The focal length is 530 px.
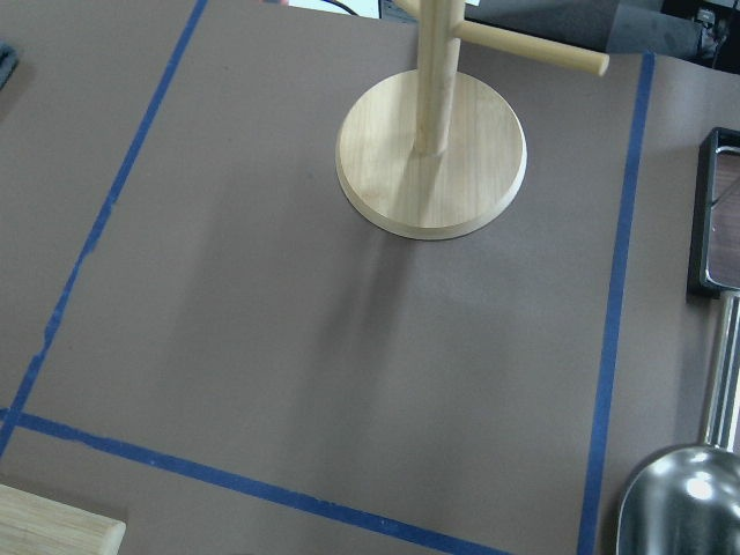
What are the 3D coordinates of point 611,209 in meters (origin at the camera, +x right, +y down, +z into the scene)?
(0.181, -0.050, 0.405)

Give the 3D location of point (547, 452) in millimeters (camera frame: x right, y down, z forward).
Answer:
(116, 117, 352)

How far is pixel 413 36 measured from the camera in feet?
1.544

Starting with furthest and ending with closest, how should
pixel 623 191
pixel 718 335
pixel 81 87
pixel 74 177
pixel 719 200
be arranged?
1. pixel 81 87
2. pixel 74 177
3. pixel 623 191
4. pixel 719 200
5. pixel 718 335

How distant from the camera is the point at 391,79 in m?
0.442

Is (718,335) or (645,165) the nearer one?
(718,335)

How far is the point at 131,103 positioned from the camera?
466 mm

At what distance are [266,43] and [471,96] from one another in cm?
19.1

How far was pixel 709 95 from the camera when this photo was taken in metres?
0.432

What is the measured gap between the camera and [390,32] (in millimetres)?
473

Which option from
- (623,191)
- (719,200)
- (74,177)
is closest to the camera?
(719,200)

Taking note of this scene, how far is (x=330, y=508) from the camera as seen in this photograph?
349 mm

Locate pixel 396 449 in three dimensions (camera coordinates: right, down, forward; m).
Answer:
(0.016, 0.117, 0.359)

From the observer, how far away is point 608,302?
0.382 m

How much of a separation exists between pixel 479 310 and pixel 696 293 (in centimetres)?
15.3

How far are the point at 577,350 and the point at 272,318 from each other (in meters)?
0.219

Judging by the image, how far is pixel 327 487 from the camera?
1.161 ft

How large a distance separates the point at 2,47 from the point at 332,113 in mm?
312

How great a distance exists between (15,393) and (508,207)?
0.390 meters

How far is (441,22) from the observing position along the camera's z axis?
29.0cm

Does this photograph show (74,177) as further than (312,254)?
Yes

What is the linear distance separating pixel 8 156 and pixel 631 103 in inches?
20.66

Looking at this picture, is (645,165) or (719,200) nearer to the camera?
(719,200)
